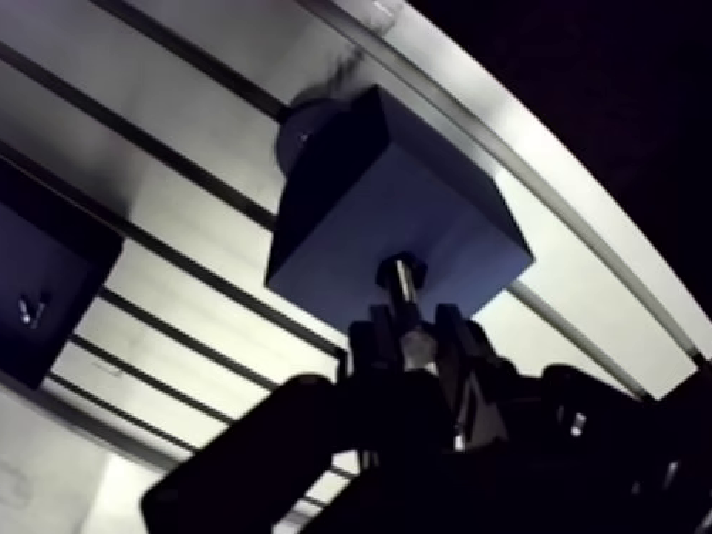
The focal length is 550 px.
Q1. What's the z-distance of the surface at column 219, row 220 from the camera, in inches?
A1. 10.6 in or so.

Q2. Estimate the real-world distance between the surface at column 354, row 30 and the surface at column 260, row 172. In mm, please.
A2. Roughly 80 mm.

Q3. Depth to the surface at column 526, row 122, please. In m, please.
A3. Around 0.242 m.

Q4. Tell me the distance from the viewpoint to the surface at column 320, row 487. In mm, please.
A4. 407 mm or so.

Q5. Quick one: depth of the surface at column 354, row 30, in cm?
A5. Somewhere near 22.2 cm.

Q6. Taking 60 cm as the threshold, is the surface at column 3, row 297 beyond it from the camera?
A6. nope

